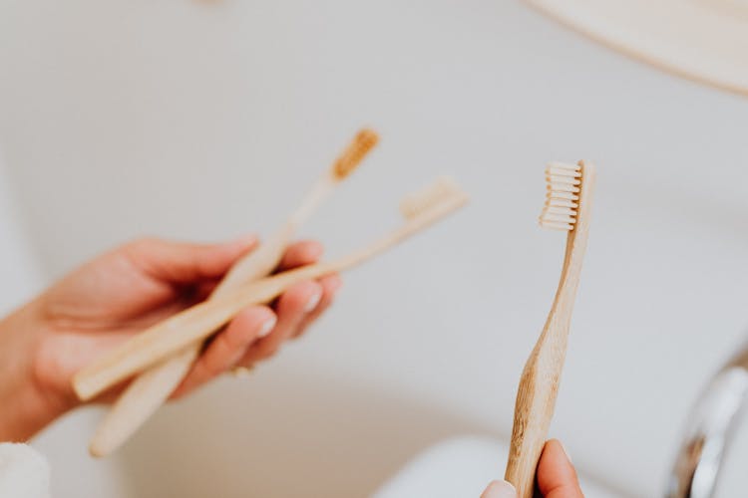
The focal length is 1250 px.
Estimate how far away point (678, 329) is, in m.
0.543
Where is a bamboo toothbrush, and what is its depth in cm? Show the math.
Pixel: (237, 301)
Endpoints: (73, 384), (465, 196)
Size in the image = √((465 − 73)² + (384 − 196)²) = 435 px
Actual size ≈ 17.5 cm
Depth = focal length × actual size / size in the image = 1250 × 17.5 / 435 = 50.3 cm
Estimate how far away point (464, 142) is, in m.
0.566
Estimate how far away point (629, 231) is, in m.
0.536
